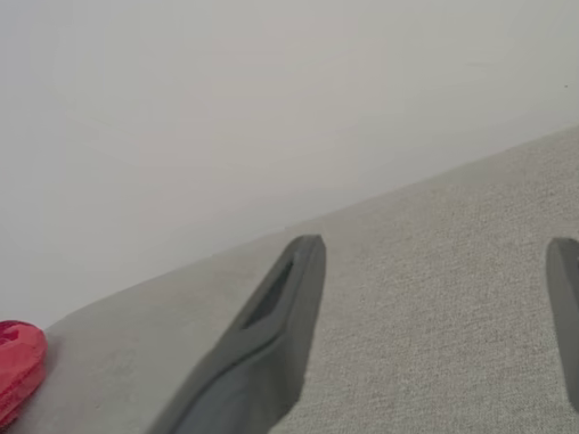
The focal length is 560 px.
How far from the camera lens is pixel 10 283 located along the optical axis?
102.3 centimetres

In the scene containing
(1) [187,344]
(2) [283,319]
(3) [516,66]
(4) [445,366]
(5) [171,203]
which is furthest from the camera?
(5) [171,203]

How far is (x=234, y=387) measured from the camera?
7.8 centimetres

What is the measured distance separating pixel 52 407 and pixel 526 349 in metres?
0.392

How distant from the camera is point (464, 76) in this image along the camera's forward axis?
587mm

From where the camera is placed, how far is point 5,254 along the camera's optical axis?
98.6 centimetres

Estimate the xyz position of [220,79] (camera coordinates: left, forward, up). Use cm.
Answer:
(7.7, 68.7, 16.1)

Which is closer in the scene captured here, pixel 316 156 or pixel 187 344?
pixel 187 344

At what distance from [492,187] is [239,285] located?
21.8cm

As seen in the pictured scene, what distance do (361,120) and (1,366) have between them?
0.414m

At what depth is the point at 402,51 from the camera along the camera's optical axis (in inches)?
23.45

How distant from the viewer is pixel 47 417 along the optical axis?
488mm

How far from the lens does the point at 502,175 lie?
38.1cm

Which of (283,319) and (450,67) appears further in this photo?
(450,67)

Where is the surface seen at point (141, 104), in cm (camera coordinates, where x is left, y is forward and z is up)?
(17.3, 74.2, 13.8)

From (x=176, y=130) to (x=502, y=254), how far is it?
531 millimetres

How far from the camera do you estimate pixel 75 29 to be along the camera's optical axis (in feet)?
2.335

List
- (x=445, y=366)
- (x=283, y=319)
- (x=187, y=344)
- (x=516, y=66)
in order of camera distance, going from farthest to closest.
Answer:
(x=516, y=66)
(x=187, y=344)
(x=445, y=366)
(x=283, y=319)

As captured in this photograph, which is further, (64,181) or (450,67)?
(64,181)

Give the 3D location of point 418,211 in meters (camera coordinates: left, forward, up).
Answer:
(-0.095, 0.412, 0.004)

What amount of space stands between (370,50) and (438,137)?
125mm

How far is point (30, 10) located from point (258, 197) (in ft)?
1.085

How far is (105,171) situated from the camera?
82.4cm
